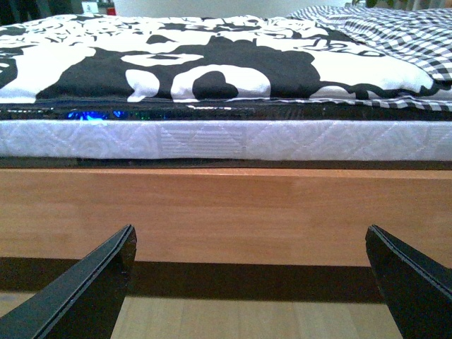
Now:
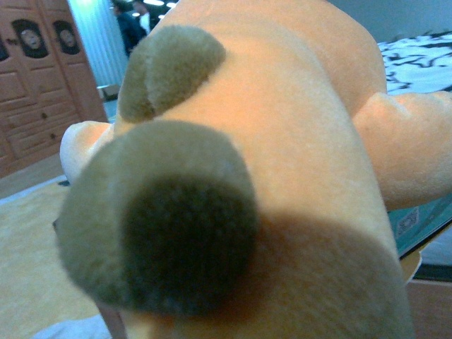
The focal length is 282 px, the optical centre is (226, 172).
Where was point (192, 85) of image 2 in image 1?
out of view
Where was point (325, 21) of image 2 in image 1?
out of view
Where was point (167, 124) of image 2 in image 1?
out of view
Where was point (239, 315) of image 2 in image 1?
out of view
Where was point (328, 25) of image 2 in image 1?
out of view
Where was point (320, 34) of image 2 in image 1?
out of view
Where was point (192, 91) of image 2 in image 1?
out of view
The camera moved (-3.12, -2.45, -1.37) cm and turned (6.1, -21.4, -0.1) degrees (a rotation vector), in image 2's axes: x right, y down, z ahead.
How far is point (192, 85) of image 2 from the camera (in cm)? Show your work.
Match in image 1: out of view, so can't triangulate
Depth by eye ≈ 6.4 cm
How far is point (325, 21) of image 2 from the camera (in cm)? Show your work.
Match in image 1: out of view, so can't triangulate
Depth by eye ≈ 11.2 cm
